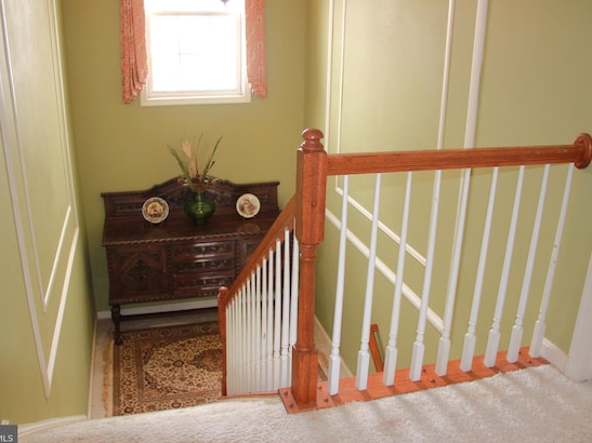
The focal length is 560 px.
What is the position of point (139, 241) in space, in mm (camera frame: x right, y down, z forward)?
(-1300, 166, 4618)

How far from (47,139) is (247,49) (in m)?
2.31

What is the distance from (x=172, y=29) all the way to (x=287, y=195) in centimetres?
183

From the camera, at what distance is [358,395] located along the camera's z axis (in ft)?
6.31

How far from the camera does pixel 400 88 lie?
3.29 meters

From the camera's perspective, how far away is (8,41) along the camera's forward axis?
2.20 meters

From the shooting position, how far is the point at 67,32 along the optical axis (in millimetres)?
4524

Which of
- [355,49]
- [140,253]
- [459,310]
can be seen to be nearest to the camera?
[459,310]

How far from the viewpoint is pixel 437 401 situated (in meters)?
1.90

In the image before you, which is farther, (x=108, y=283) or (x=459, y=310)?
(x=108, y=283)

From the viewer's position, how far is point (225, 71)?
201 inches

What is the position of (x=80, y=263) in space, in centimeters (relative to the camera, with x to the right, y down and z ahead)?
(-169, 33, 436)

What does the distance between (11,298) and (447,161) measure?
1495 mm

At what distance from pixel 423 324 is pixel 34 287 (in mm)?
1536

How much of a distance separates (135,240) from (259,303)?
230 cm

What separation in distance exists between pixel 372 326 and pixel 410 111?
4.70 ft

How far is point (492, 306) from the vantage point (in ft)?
8.20

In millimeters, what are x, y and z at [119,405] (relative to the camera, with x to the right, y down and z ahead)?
(-1303, 1362, 4119)

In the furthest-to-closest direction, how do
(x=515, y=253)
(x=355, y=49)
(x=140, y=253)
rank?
(x=140, y=253) > (x=355, y=49) > (x=515, y=253)

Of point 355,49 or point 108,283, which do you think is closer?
point 355,49

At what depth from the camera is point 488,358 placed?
2088 mm

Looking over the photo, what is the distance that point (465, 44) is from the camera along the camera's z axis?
2614 millimetres
